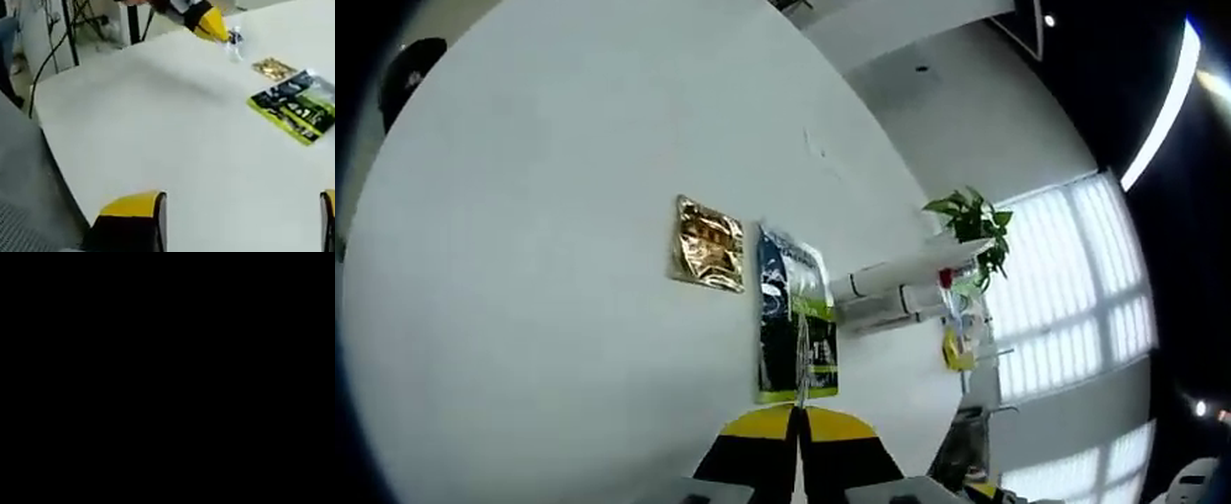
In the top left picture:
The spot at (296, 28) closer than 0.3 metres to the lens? No
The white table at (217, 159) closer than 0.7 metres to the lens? Yes
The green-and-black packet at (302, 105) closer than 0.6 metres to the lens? Yes
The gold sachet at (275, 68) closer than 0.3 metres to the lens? No
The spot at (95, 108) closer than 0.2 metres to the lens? No
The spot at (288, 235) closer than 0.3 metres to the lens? Yes
